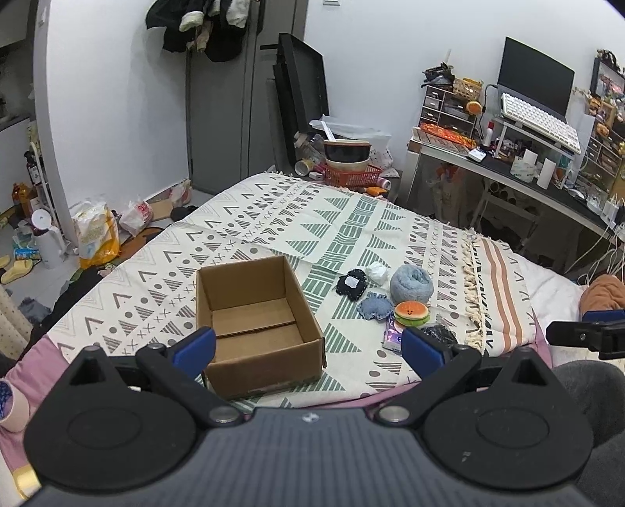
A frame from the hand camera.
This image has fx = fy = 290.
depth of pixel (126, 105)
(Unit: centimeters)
about 113.8 cm

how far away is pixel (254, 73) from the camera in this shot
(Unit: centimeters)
about 127.6 cm

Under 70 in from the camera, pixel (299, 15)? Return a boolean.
true

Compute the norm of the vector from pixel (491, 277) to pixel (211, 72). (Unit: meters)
about 1.685 m

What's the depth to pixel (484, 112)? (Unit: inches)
about 36.0 in

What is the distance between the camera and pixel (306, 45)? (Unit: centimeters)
about 95.9 cm

